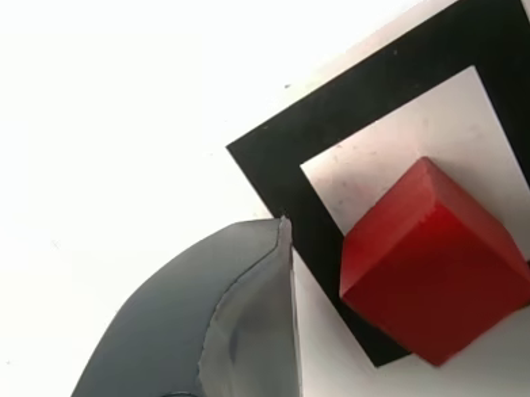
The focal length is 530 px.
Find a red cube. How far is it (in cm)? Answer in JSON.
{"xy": [434, 271], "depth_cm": 14.7}
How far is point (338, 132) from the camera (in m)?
0.171
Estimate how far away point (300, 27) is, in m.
0.157
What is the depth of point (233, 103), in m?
0.170
